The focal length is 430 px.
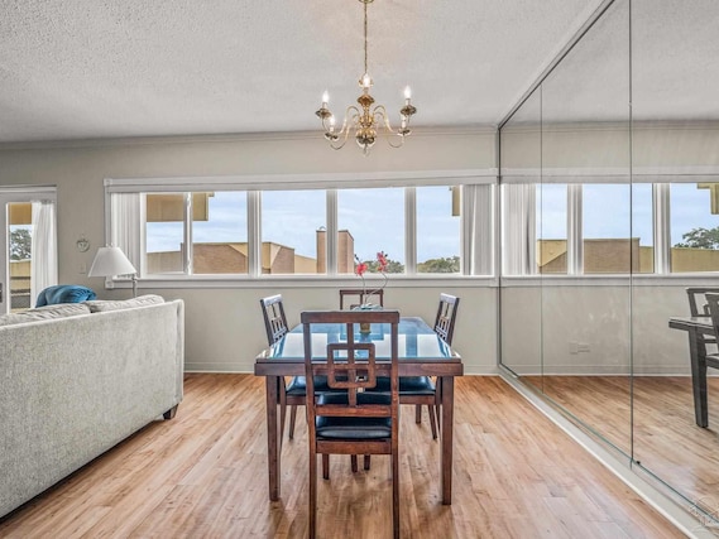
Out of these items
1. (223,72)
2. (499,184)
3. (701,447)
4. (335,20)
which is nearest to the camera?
(701,447)

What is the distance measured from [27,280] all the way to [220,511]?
15.0 feet

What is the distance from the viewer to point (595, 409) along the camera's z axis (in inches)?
104

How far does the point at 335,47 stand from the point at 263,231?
91.6 inches

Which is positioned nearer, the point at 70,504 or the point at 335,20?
the point at 70,504

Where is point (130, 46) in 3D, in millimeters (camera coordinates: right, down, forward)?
(-1516, -1481, 2836)

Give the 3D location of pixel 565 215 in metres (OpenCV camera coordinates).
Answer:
(1.40, -0.37, 2.94)

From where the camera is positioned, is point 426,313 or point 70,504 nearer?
point 70,504

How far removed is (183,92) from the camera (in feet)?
11.8

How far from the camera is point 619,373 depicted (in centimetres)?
232

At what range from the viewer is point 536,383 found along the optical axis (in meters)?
3.53

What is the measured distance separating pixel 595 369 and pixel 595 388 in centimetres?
11

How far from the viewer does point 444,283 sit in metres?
4.52

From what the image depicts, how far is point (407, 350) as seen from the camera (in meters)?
2.14

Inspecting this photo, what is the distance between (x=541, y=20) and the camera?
8.59 ft

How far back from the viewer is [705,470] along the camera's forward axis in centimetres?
173

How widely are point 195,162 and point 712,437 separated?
4786mm

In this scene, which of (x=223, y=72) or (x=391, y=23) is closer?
(x=391, y=23)

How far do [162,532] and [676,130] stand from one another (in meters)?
2.76

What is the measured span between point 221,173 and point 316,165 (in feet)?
3.46

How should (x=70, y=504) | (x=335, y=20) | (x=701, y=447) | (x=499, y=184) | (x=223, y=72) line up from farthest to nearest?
1. (x=499, y=184)
2. (x=223, y=72)
3. (x=335, y=20)
4. (x=70, y=504)
5. (x=701, y=447)

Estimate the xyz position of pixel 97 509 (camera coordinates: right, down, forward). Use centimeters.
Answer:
(-124, 114, 202)

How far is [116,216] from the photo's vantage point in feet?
15.8
